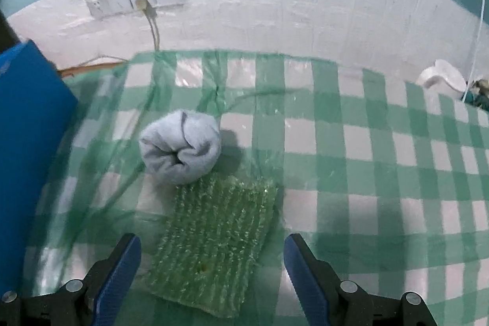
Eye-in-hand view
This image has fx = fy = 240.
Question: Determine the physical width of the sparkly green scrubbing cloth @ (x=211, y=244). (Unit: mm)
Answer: About 73 mm, judging by the image.

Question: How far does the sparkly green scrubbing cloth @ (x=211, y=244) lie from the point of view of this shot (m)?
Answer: 0.176 m from the camera.

